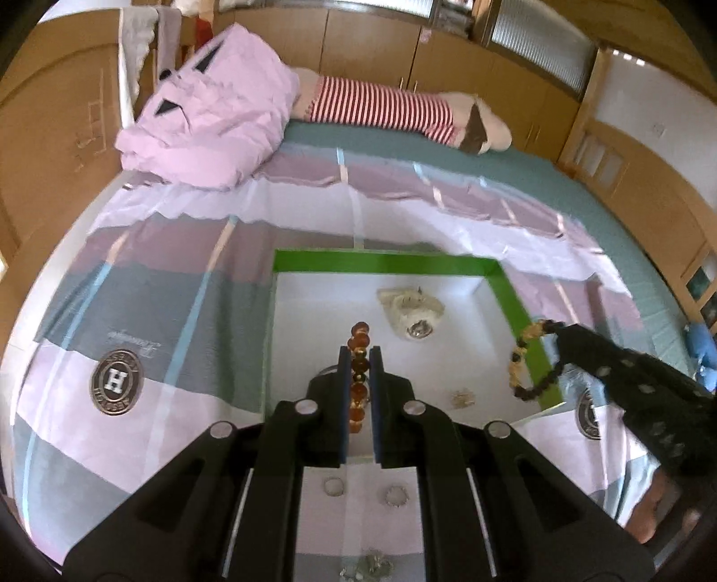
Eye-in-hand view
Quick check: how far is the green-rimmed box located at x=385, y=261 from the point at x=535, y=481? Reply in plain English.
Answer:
Looks like 10.8 inches.
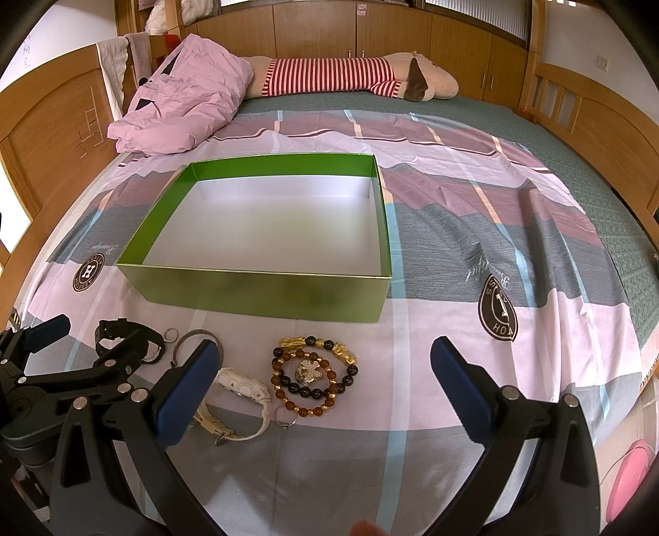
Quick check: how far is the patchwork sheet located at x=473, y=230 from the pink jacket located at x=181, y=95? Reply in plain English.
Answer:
Looks like 30.1 inches.
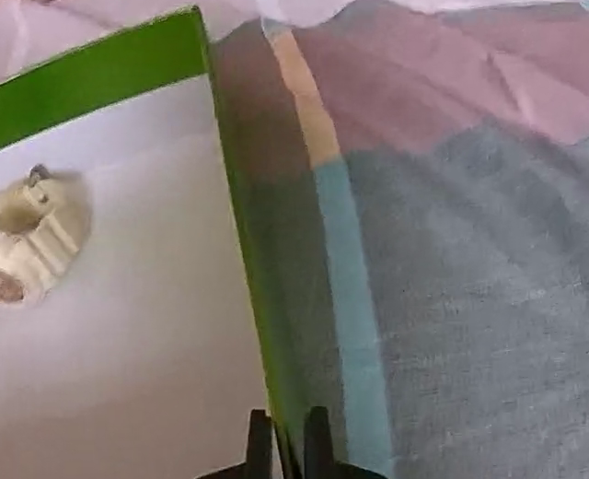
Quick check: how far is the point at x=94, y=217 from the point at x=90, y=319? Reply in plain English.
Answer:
Looks like 2.2 inches.
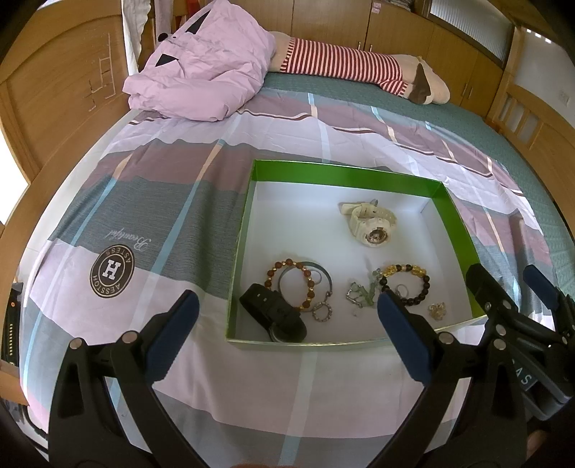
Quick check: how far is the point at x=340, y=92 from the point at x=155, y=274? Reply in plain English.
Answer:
Looks like 29.5 inches.
